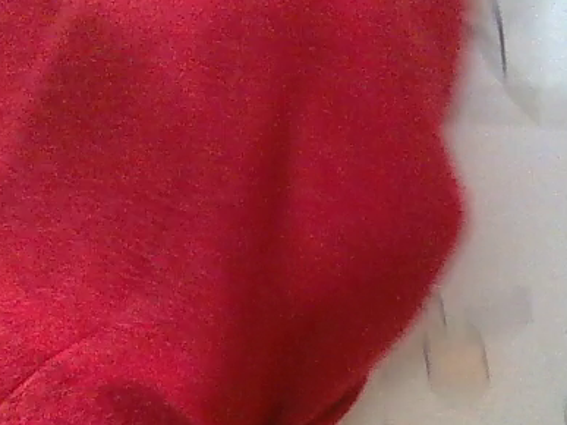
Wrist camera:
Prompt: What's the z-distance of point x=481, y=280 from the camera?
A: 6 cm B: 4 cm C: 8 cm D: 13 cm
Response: C

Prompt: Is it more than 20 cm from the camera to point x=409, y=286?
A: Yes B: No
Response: B

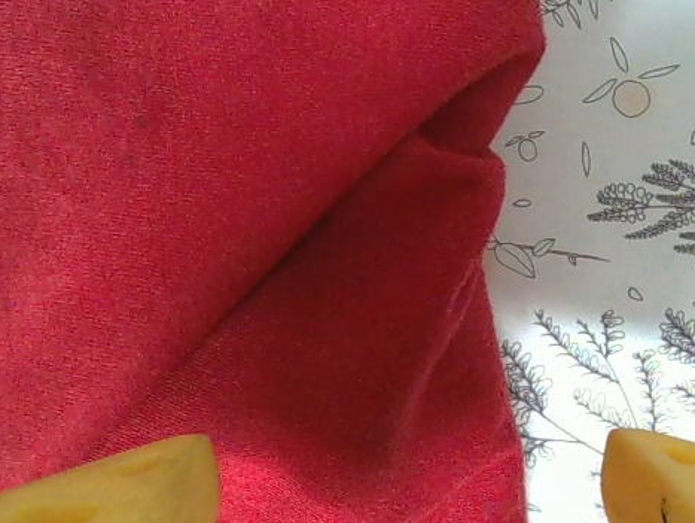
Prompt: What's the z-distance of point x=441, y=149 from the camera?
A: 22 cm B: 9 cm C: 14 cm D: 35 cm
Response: C

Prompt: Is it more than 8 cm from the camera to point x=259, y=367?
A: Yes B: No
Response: A

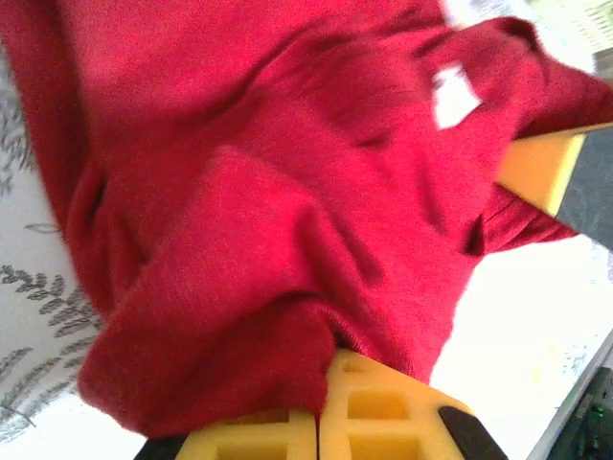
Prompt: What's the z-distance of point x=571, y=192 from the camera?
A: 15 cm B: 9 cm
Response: A

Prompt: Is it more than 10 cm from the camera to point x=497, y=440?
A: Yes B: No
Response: A

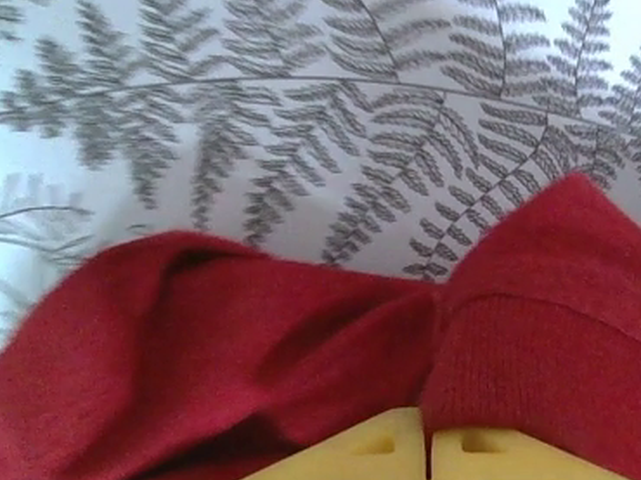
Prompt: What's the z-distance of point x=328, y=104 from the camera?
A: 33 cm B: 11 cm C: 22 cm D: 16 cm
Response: D

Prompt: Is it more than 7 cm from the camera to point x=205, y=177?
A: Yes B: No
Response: A

